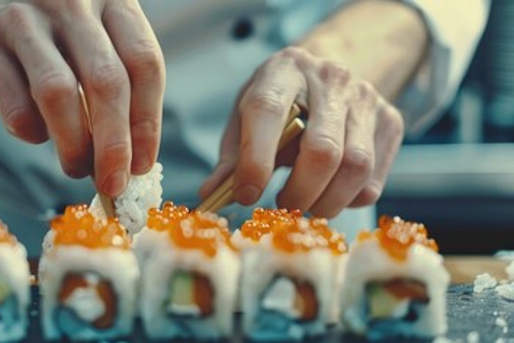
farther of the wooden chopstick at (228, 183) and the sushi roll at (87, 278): The wooden chopstick.
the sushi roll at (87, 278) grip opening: 0.040m.
